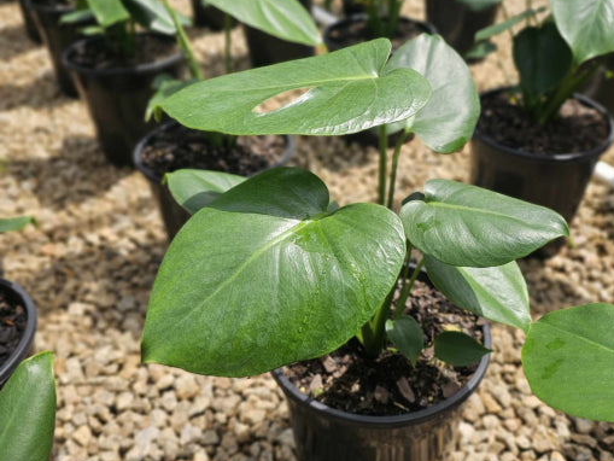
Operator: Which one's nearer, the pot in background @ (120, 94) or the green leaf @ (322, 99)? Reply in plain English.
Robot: Of the green leaf @ (322, 99) and the pot in background @ (120, 94), the one nearer the lens is the green leaf.
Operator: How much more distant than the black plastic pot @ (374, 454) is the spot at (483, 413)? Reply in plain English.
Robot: Seen from the camera, the spot at (483, 413) lies further off than the black plastic pot @ (374, 454) by about 7.7 inches.
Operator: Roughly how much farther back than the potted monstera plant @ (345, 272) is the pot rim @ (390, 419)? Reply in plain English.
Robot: Along the optical axis, the pot rim @ (390, 419) is offset behind the potted monstera plant @ (345, 272) by 5.0 inches.
